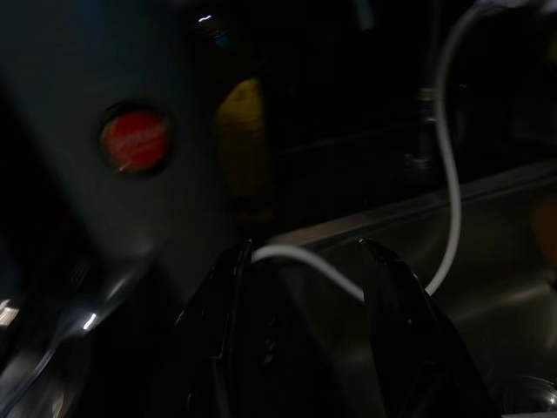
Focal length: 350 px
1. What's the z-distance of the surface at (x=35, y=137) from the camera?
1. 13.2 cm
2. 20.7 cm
2
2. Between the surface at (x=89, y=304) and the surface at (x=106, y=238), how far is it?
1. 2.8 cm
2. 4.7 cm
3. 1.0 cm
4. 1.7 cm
2
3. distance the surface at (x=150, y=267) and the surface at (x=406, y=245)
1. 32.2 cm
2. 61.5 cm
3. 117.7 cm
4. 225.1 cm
1
